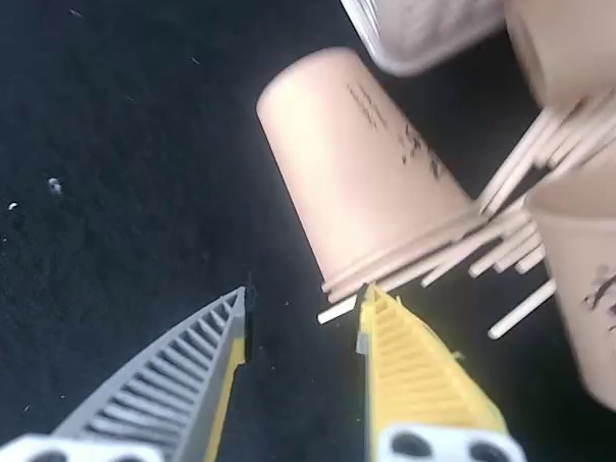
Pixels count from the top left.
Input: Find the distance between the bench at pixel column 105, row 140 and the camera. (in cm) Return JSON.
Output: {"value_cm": 25.9}
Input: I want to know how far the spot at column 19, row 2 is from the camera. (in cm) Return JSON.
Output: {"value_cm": 27.1}
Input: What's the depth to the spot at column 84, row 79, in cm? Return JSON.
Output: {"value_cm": 26.2}
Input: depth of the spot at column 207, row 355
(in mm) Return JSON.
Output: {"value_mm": 101}
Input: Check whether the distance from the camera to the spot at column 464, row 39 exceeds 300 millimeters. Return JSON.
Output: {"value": false}
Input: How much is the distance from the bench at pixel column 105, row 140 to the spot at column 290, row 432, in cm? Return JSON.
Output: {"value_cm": 18.9}
